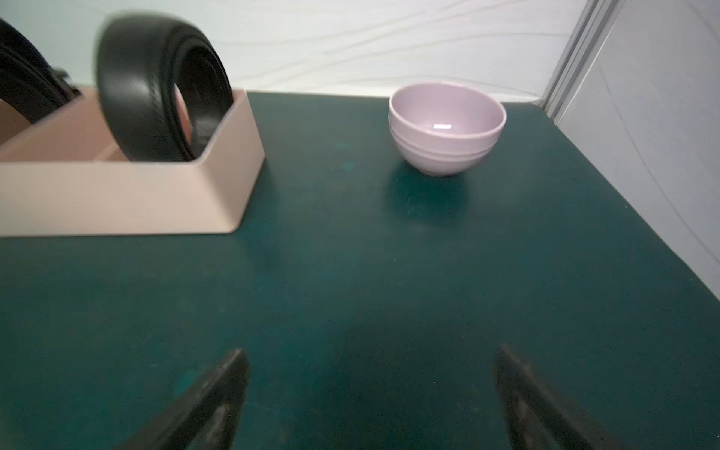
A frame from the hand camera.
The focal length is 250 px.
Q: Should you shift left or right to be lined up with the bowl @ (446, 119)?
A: right
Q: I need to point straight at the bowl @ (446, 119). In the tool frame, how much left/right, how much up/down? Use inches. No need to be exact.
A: 4 inches to the right, 2 inches up
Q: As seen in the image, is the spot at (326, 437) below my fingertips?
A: yes
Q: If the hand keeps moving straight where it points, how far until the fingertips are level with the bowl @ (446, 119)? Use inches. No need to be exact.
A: ~11 inches
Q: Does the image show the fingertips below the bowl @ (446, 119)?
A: yes
